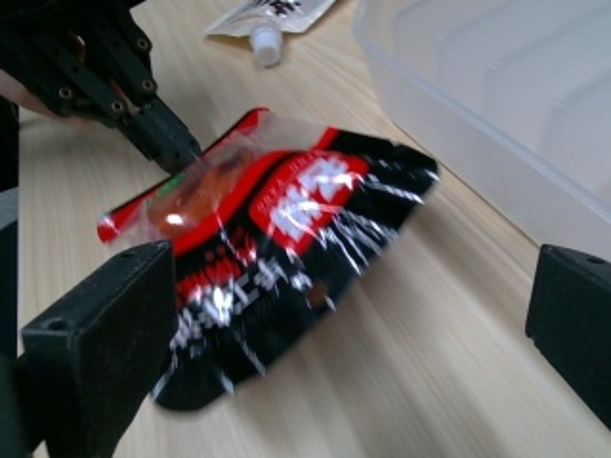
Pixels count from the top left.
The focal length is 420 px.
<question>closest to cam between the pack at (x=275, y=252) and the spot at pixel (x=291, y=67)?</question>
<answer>The pack at (x=275, y=252).</answer>
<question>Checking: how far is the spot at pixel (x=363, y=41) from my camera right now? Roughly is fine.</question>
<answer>About 18 cm.</answer>
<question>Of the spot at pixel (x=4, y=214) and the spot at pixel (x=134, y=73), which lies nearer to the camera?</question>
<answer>The spot at pixel (x=134, y=73).</answer>
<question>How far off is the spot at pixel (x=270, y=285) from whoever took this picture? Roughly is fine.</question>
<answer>About 14 cm.</answer>
